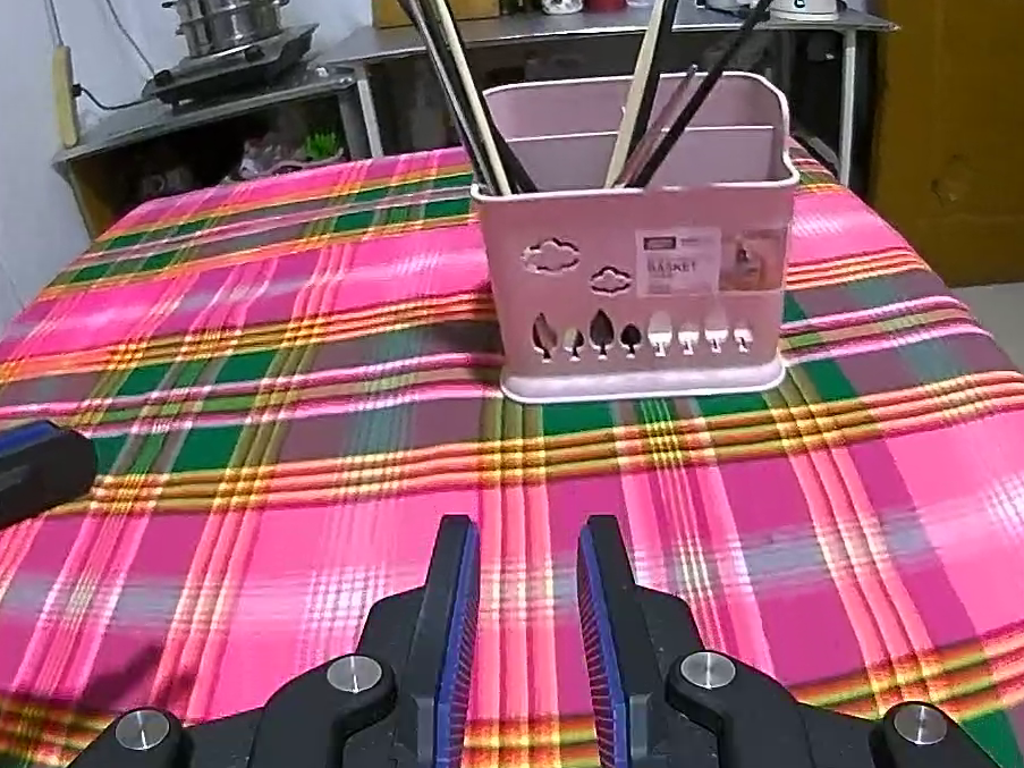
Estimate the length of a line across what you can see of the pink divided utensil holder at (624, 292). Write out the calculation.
True size ≈ 13.9 cm
Edge pixels: (484, 244), (789, 230)
Apparent size = sqrt((789 - 484)^2 + (244 - 230)^2) = 305 px
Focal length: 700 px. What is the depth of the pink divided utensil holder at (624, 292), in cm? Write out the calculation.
Distance = focal length * true size / apparent size = 700 * 13.9 / 305 = 31.9 cm
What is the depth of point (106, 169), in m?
1.426
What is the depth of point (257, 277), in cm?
52.0
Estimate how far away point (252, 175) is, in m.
1.381
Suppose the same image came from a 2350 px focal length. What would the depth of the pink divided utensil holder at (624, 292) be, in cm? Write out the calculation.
Distance = focal length * true size / apparent size = 2350 * 13.9 / 305 = 107.1 cm
